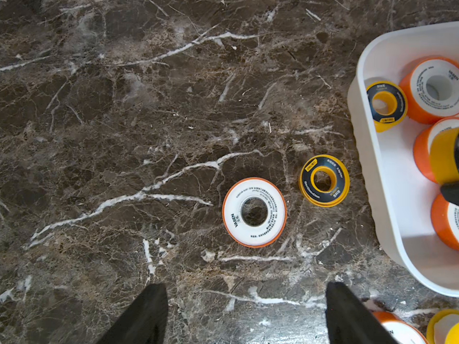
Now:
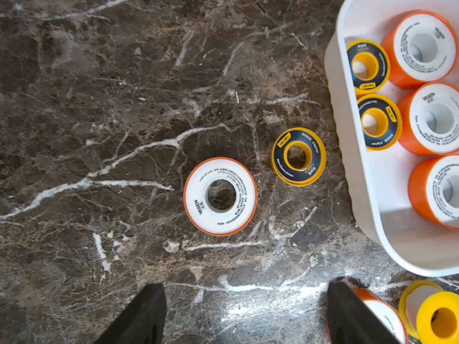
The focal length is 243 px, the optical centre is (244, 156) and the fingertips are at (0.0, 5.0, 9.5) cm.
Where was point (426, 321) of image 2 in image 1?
out of view
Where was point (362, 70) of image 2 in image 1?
[382, 107]
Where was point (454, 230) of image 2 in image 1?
out of view
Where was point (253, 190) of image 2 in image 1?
[283, 208]
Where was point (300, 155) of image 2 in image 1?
[325, 179]
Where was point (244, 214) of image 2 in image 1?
[275, 229]
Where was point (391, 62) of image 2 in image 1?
[409, 100]
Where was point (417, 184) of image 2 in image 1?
[439, 211]
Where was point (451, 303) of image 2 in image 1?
out of view
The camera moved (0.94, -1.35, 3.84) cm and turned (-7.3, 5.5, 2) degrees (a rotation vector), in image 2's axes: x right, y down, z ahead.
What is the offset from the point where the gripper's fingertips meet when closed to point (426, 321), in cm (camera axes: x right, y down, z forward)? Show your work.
Same point in image 1: out of view, so can't triangulate
Depth by eye ≈ 23.4 cm
Right of the camera ≈ 17.6 cm
Down from the camera ≈ 14.9 cm
From the fingertips = (right, down, depth) - fingertips = (17.6, 14.9, 23.4) - (0.0, 5.0, 9.5) = (17.6, 9.9, 13.9) cm
Would the fingertips close on that exact spot? no
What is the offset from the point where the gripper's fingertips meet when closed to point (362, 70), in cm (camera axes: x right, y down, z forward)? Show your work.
Same point in image 1: (382, 107)
Lens distortion: small
With the camera's turn undone = (382, 107) rotated by (7.3, -5.5, -2) degrees = (355, 73)
Disparity in x = 355 - 362 = -7 px, too small to triangulate
Depth by eye ≈ 26.2 cm
Right of the camera ≈ 12.7 cm
Down from the camera ≈ -8.7 cm
From the fingertips = (right, down, depth) - fingertips = (12.7, -8.7, 26.2) - (0.0, 5.0, 9.5) = (12.7, -13.7, 16.7) cm
Would the fingertips close on that exact spot? no
